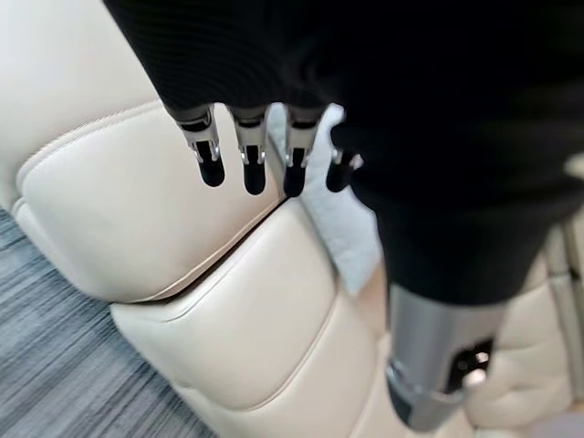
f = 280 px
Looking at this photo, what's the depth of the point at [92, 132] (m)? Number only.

0.285

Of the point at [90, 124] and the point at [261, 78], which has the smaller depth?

point at [261, 78]

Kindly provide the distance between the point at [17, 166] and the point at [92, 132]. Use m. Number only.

0.073

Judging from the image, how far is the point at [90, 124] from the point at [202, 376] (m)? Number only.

0.324

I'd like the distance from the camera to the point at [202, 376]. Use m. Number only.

0.388

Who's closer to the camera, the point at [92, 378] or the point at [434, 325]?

point at [434, 325]

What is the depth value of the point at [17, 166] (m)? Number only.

0.272

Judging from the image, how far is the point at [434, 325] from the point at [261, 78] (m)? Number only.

0.071

